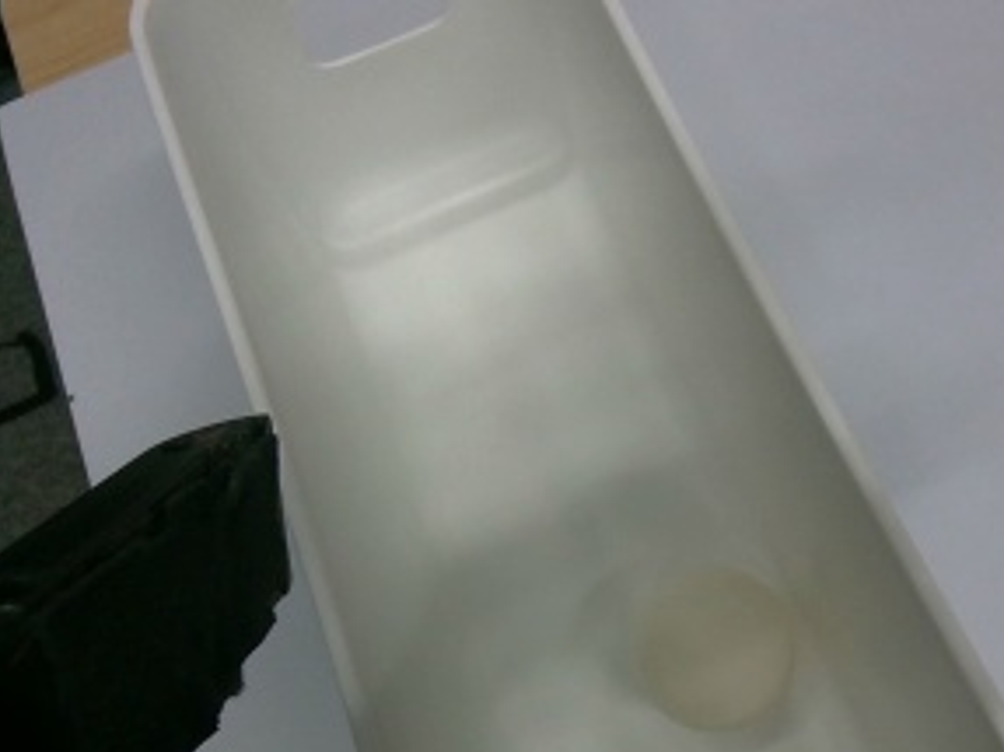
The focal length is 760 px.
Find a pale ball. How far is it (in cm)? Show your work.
Pixel: (715, 645)
Edges: (631, 648), (795, 648)
Apparent span = 795 − 631 = 164 px
Physical span ≈ 4.5 cm
Depth = focal length × physical span / apparent span = 760 × 4.5 / 164 = 20.9 cm
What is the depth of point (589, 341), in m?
0.24
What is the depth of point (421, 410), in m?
0.23
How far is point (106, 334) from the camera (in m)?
0.26
